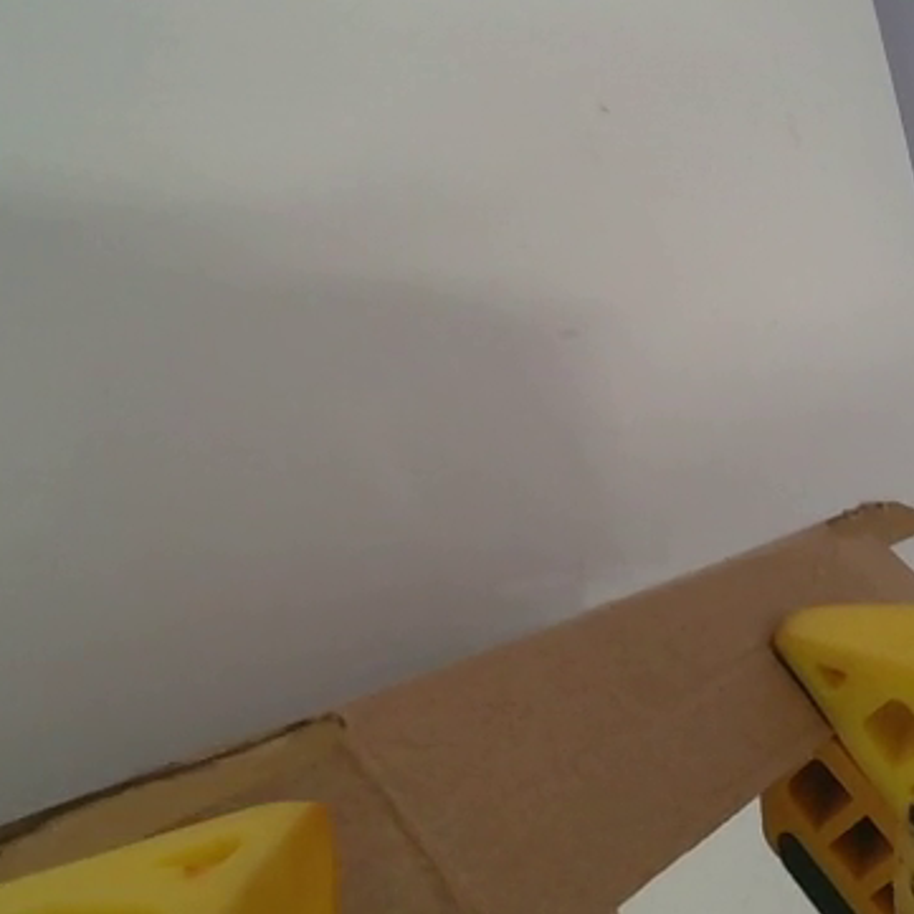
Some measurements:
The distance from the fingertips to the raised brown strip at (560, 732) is 5.4cm.
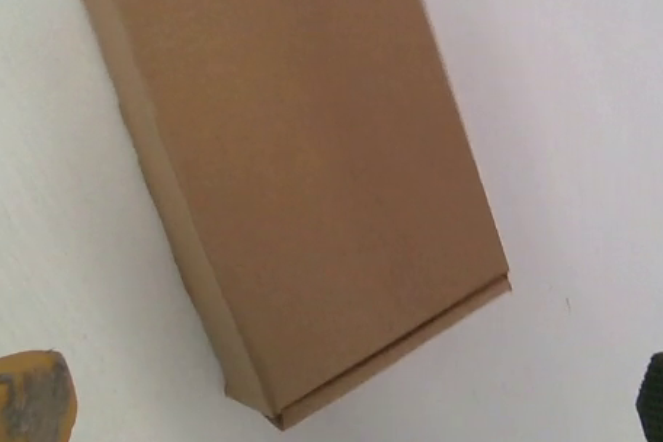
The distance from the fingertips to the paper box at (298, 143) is 9.0cm.
